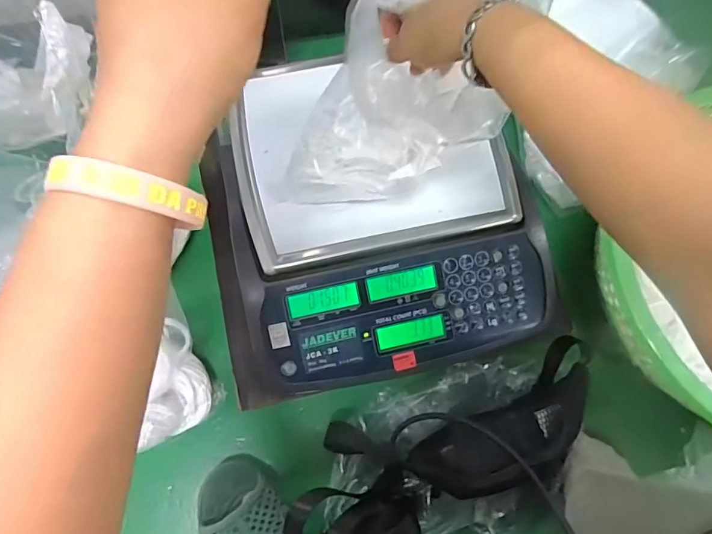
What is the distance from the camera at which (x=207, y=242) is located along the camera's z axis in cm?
62.0

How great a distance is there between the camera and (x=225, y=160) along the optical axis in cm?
52.4

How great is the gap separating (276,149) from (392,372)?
277 mm

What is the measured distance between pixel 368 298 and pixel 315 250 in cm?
7.7

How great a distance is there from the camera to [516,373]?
531 mm

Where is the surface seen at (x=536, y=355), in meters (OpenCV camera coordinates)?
(0.218, 0.107, 0.566)

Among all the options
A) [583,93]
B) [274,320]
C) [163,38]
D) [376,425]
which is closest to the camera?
[163,38]

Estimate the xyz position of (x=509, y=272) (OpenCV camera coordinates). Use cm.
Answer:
(17.1, 0.6, 52.5)

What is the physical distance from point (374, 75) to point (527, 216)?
31.7 centimetres

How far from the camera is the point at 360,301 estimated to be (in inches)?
19.88

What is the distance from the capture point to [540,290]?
532 mm

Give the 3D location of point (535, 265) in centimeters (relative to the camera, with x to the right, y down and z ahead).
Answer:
(20.1, -0.2, 52.7)

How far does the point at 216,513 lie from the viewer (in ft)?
1.700

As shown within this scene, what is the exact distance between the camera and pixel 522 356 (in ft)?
1.840

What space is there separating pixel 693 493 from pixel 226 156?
1.705 ft

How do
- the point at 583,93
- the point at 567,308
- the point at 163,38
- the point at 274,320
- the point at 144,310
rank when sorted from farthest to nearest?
the point at 567,308
the point at 274,320
the point at 583,93
the point at 144,310
the point at 163,38

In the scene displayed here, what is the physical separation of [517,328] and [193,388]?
0.381 m

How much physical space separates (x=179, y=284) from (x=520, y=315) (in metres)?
0.420

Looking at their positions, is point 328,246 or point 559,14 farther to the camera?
point 559,14

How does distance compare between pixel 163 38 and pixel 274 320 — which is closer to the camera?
pixel 163 38

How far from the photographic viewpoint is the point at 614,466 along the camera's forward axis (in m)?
0.537

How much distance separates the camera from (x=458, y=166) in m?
0.523

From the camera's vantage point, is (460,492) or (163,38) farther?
(460,492)
